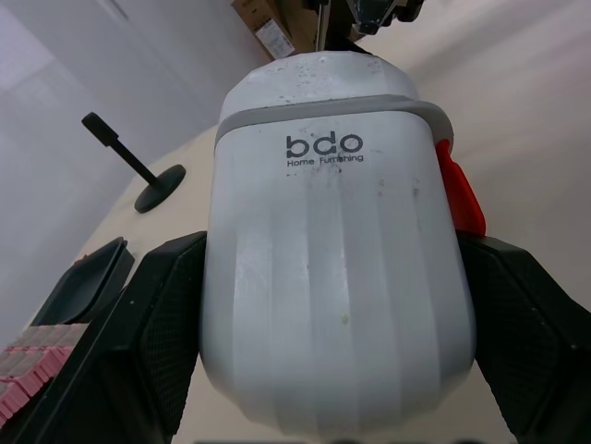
how far is the red latch at (459, 190) from the spot at (357, 217) in real life
=> 36mm
Of the two, the red latch at (459, 190) and the spot at (151, 292), which one is farther back?
=> The red latch at (459, 190)
Tell me how far into the scene the spot at (357, 217) sits, measured from the camera.
=> 77mm
